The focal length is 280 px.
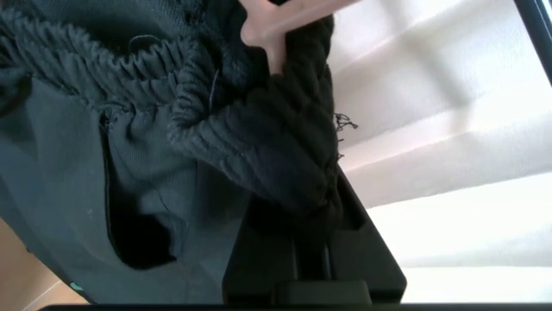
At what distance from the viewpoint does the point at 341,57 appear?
1.516 ft

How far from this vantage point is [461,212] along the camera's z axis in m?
0.513

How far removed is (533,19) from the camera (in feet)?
0.773

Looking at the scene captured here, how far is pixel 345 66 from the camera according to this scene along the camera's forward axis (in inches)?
18.44

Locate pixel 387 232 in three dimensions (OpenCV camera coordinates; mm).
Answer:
(259, 169, 635)

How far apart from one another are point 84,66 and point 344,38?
0.401 metres

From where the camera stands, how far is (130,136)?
0.136 metres

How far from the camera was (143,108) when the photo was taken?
5.13 inches

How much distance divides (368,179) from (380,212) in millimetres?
90

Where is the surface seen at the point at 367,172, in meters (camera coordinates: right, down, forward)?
(0.193, 0.028, 0.575)

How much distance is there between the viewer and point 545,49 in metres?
0.240

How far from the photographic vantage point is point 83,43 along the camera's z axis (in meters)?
0.123

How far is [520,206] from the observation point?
44.6cm

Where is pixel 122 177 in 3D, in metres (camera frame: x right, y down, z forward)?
(-0.079, 0.010, 0.143)
